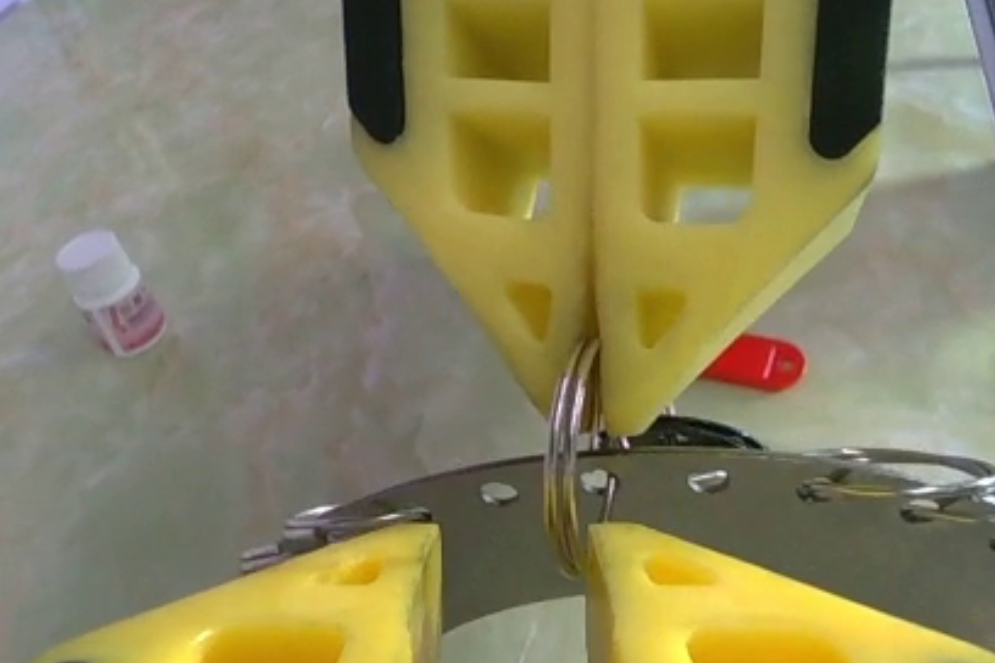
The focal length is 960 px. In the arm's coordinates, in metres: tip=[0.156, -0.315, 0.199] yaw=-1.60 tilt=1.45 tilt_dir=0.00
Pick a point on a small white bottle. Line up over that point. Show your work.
Small white bottle: pixel (123, 315)
Going straight down, the gripper lands at: (529, 565)
Error right in the picture ≈ -0.201 m
Error up in the picture ≈ 0.236 m
Picture right, in the arm's axes = (cos(yaw), sin(yaw)) = (cos(-1.60), sin(-1.60)) = (-0.029, -1.000)
Picture up, in the arm's axes = (-sin(yaw), cos(yaw)) = (1.000, -0.029)
Move = error right · picture right + error up · picture up = -0.201 · (-0.029, -1.000) + 0.236 · (1.000, -0.029) = (0.242, 0.194) m
Goal = tip + move = (0.156, -0.315) + (0.242, 0.194) = (0.398, -0.121) m
Length of the move = √(0.242² + 0.194²) = 0.310 m
Lined up before the move (within 0.02 m)? 0.310 ≥ 0.02, so no
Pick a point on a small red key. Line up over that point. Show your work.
Small red key: pixel (762, 364)
Going straight down, the gripper lands at: (529, 565)
Error right in the picture ≈ 0.052 m
Error up in the picture ≈ 0.182 m
Picture right, in the arm's axes = (cos(yaw), sin(yaw)) = (cos(-1.60), sin(-1.60)) = (-0.029, -1.000)
Picture up, in the arm's axes = (-sin(yaw), cos(yaw)) = (1.000, -0.029)
Move = error right · picture right + error up · picture up = 0.052 · (-0.029, -1.000) + 0.182 · (1.000, -0.029) = (0.180, -0.057) m
Goal = tip + move = (0.156, -0.315) + (0.180, -0.057) = (0.336, -0.372) m
Length of the move = √(0.180² + (-0.057)²) = 0.189 m
Lined up before the move (within 0.02 m)? 0.189 ≥ 0.02, so no
